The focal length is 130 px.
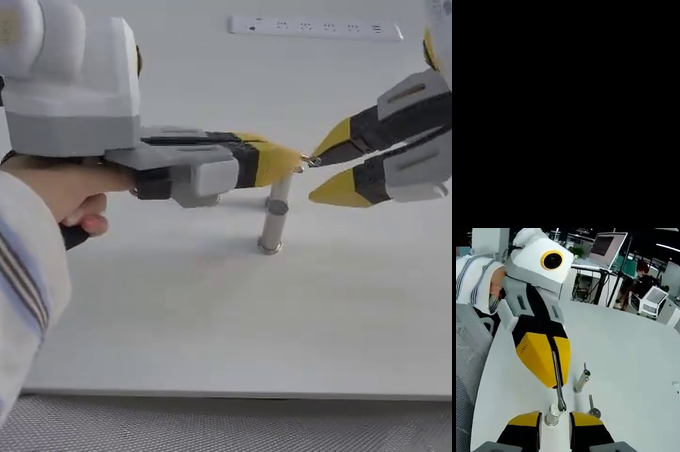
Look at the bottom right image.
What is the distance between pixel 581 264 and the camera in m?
0.554

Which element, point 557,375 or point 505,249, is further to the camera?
point 505,249

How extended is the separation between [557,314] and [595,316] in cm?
38.8

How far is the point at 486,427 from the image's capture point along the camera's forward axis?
0.153 meters

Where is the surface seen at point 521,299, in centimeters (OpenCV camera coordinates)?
(-4.7, -4.3, 12.7)

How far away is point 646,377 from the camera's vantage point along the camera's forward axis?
0.329 meters

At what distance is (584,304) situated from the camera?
23.19 inches

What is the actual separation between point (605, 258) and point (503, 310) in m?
0.676

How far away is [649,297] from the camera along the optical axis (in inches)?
67.56

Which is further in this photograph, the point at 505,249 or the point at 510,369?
the point at 505,249

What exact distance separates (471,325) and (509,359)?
0.132 metres

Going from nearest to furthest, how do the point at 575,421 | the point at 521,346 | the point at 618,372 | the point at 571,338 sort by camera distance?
the point at 575,421
the point at 521,346
the point at 618,372
the point at 571,338

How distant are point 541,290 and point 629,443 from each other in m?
0.316

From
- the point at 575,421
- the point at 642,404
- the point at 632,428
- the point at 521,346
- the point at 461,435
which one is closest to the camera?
the point at 575,421

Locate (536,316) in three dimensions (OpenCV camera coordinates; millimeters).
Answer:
(-37, -29, 151)

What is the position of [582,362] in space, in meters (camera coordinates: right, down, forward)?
(0.037, 0.055, 0.317)

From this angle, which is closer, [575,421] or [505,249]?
[575,421]

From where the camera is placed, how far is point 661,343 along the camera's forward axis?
517 millimetres

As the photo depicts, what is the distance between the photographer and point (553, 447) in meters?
0.160

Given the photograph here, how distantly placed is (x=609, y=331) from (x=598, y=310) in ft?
0.492

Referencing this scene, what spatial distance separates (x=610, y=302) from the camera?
1.947m

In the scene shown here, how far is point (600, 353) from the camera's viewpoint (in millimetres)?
357

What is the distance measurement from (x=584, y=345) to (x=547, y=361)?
10.71 inches
